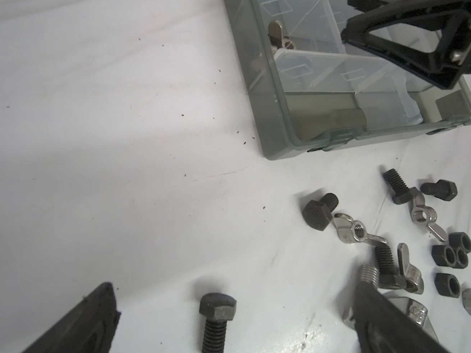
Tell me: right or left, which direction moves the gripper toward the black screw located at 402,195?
right
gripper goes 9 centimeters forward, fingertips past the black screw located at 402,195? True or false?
false
